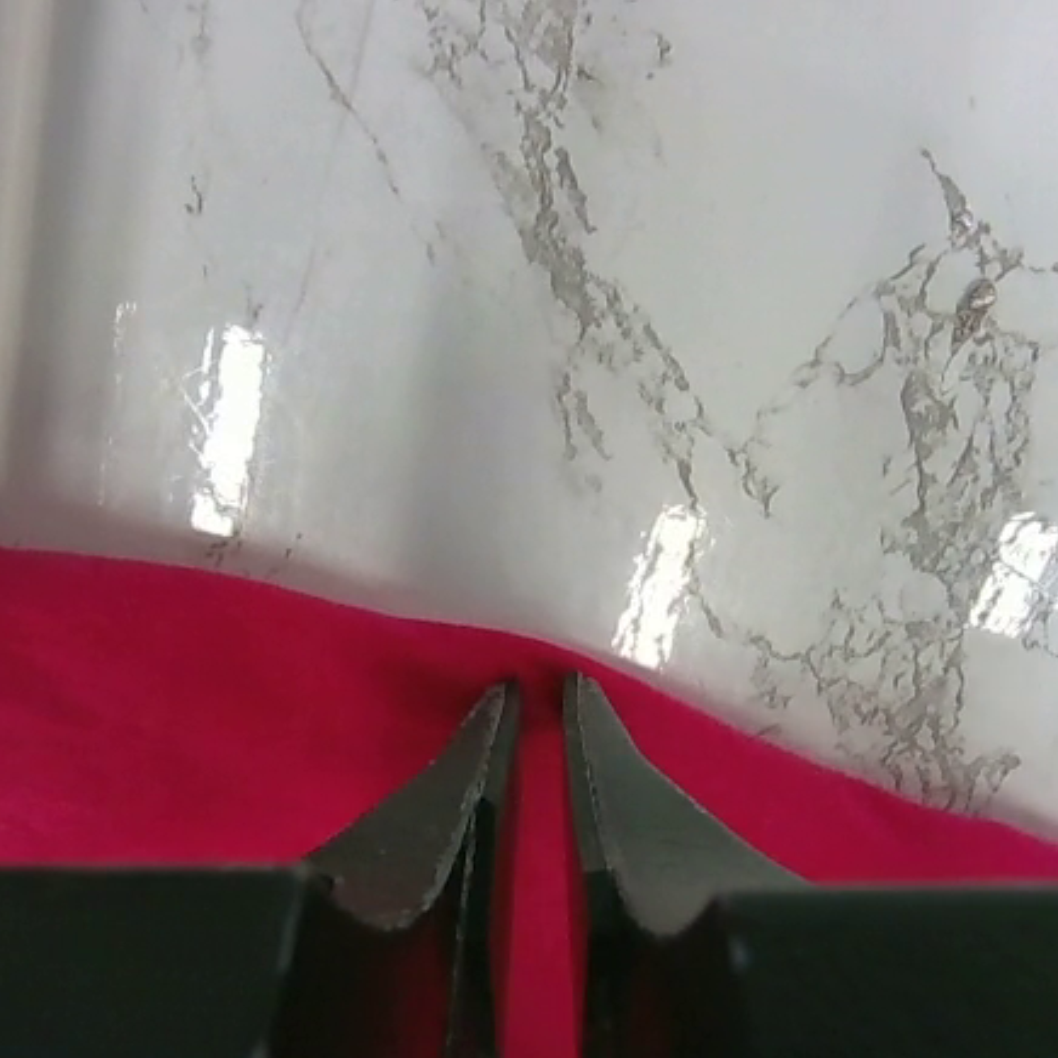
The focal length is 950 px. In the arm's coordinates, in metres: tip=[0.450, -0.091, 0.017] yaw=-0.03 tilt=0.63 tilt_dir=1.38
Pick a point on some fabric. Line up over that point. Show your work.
Fabric: at (44, 707)
Where the gripper would land: (536, 702)
Gap right in the image ≈ -0.071 m
Gap up in the image ≈ 0.005 m
Image right, in the arm's axes = (cos(yaw), sin(yaw)) = (cos(-0.03), sin(-0.03)) = (1.000, -0.030)
Image up, in the arm's axes = (-sin(yaw), cos(yaw)) = (0.030, 1.000)
Move = gap right * image right + gap up * image up = -0.071 * (1.000, -0.030) + 0.005 * (0.030, 1.000) = (-0.071, 0.007) m
New position = tip + move = (0.450, -0.091) + (-0.071, 0.007) = (0.379, -0.084) m
Length of the move = sqrt((-0.071)^2 + 0.007^2) = 0.071 m
Lined up already (within 0.02 m)? 0.071 >= 0.02, so no
